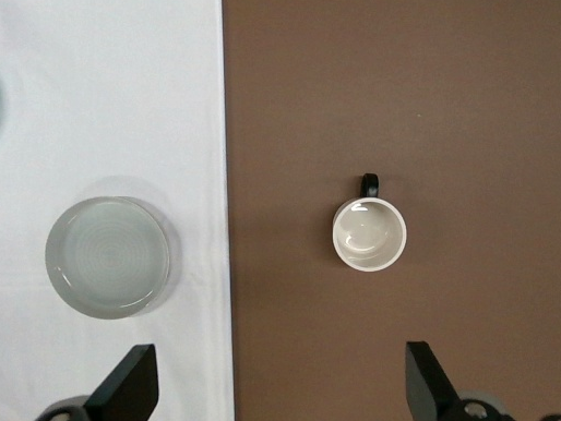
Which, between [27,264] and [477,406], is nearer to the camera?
[477,406]

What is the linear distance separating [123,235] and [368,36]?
1.525ft

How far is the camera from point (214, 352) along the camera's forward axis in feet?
2.163

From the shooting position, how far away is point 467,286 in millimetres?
620

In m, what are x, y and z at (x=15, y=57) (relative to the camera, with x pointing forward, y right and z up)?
(0.642, -0.391, 0.228)

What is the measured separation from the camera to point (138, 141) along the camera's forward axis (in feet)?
2.095

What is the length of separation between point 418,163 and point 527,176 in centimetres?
16.3

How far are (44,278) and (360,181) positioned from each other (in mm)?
503

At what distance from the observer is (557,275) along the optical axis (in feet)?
1.992

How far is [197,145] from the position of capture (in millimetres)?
632

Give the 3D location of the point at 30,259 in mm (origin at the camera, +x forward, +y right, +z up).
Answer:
(669, -381, -74)

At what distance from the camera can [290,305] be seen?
64.5 cm

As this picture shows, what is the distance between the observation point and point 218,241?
643 mm

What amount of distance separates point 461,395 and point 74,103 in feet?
2.402

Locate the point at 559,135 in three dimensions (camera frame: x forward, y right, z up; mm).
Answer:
(588, 411, 110)

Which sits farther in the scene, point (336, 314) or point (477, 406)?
point (336, 314)

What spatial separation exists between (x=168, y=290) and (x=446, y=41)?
1.819ft

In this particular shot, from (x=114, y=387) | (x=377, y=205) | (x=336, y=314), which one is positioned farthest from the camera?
(x=336, y=314)

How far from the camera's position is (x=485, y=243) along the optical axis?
0.612 meters

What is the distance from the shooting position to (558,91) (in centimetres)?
58.2

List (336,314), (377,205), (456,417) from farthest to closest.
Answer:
(336,314) > (377,205) > (456,417)

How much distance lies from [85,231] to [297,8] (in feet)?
1.496

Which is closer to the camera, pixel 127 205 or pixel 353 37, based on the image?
pixel 353 37
